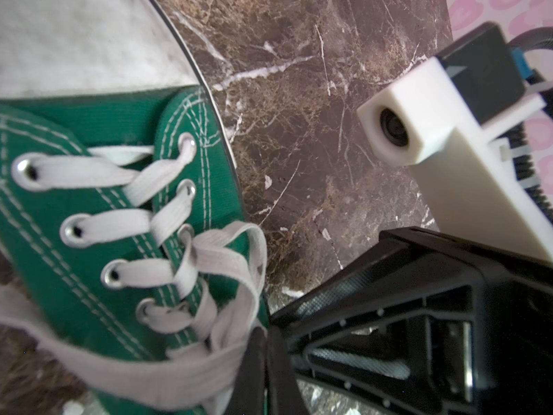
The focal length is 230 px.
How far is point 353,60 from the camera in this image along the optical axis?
0.765 ft

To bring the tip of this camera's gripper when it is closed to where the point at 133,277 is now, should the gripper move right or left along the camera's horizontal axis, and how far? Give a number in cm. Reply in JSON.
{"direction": "left", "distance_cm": 4.0}

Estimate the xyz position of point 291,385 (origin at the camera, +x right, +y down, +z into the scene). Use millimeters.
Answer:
(4, 46, 65)

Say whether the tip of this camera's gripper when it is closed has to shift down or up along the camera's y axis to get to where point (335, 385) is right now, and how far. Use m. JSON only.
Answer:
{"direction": "down", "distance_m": 0.020}

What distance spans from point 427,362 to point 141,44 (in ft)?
0.509

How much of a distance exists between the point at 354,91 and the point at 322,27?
0.060 meters

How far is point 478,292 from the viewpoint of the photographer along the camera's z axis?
84 millimetres

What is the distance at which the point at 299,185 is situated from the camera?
6.95 inches

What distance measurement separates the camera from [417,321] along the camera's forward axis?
0.098 metres

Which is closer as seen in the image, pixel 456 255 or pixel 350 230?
pixel 456 255

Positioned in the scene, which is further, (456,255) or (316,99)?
(316,99)

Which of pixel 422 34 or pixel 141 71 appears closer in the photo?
pixel 141 71

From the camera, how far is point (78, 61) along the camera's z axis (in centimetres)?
6.4

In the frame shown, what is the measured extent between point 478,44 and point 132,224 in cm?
13.2

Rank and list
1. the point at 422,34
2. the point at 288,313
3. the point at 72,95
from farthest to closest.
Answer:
the point at 422,34, the point at 288,313, the point at 72,95

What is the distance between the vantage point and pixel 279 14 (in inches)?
6.84

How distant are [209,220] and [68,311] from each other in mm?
53

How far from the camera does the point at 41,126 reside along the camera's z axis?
58 mm

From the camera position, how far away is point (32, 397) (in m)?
0.082

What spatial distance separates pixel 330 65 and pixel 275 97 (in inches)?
3.09

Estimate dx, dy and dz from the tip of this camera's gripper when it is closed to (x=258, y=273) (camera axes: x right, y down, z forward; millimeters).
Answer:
(-2, -22, 16)

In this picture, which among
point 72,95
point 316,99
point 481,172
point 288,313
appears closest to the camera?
point 72,95

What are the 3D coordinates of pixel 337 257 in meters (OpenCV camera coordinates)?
(0.050, 0.039, 0.200)

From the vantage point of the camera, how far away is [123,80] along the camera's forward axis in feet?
0.238

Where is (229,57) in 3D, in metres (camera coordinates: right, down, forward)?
(-0.030, -0.088, 0.144)

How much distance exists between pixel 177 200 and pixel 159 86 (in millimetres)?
39

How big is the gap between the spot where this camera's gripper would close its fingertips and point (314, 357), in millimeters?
26
